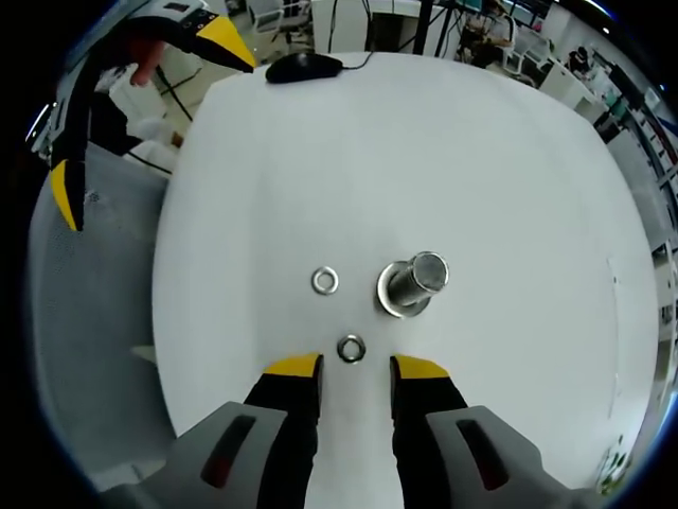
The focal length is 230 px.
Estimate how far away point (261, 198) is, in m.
0.178
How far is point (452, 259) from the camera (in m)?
0.160
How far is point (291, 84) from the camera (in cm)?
23.7
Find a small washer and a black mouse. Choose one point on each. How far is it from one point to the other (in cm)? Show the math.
Small washer: pixel (352, 339), depth ≈ 14.4 cm
Black mouse: pixel (321, 69), depth ≈ 22.6 cm
Offset across the image ≈ 31.7 cm
Depth offset = 22.6 - 14.4 = 8.2 cm
Straight-line distance = √(offset across the image² + depth offset²) = √(31.7² + 8.2²) = 32.7 cm
